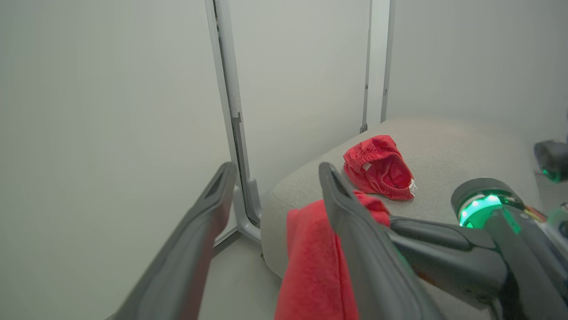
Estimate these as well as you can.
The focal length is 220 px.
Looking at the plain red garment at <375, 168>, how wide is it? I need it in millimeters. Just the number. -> 105
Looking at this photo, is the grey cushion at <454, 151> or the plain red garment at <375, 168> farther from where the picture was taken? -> grey cushion
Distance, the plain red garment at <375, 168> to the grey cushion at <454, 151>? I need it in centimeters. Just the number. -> 34.5
